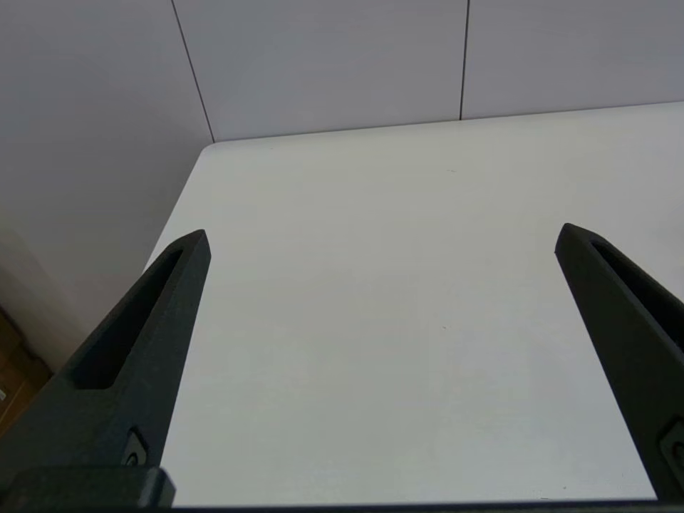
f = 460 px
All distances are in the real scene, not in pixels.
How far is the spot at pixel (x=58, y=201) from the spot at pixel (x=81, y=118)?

18.4 cm

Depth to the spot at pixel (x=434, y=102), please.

70.9 cm

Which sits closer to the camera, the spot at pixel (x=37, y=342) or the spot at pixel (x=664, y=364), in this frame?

the spot at pixel (x=664, y=364)

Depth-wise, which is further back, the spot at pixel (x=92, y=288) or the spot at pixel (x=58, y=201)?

the spot at pixel (x=92, y=288)

